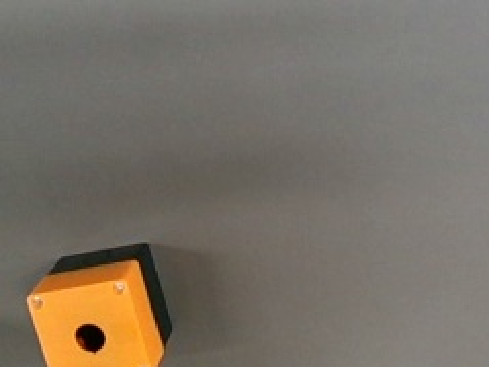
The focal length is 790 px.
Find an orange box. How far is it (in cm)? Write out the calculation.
Position in the image: (99, 312)
Endpoints: (36, 331), (165, 307)
Apparent size = √((165 − 36)² + (331 − 307)²) = 131 px
Physical size ≈ 8.9 cm
Distance from the camera = focal length × physical size ÷ apparent size = 790 × 8.9 ÷ 131 = 53.7 cm
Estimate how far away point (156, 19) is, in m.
0.555
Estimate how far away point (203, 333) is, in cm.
61.3
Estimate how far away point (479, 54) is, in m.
0.562
